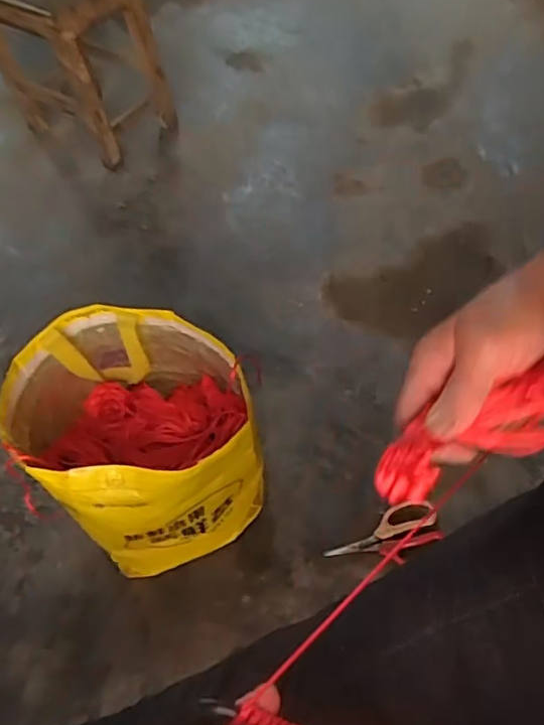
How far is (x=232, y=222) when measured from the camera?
43.67 inches

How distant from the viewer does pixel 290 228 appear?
1.090 meters

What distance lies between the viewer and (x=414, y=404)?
35.7 centimetres

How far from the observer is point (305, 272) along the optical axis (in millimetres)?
1011

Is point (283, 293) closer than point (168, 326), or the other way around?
point (168, 326)

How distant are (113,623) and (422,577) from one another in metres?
0.489

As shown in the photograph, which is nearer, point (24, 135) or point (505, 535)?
point (505, 535)

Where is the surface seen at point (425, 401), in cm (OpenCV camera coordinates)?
(9.2, 2.3, 35.5)

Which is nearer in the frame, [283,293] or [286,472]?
[286,472]

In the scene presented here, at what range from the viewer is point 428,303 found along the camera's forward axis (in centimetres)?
95.6

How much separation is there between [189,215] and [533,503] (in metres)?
0.857

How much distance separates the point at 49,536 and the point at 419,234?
2.398 ft

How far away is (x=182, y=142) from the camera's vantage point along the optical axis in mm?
1341

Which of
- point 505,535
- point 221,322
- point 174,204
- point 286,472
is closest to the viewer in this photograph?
point 505,535

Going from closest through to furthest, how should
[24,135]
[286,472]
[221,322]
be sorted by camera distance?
[286,472] < [221,322] < [24,135]

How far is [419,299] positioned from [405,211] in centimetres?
16.9

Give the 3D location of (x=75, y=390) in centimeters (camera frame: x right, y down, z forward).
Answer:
(-24.3, 3.5, 75.9)

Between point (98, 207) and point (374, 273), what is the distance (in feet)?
1.823

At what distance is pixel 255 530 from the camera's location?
0.772m

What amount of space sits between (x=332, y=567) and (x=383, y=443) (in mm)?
180

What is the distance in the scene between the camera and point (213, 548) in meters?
0.771

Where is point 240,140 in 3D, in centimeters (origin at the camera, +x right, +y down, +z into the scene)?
(-6.7, -47.9, 133.7)

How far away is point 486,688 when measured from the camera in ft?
1.059
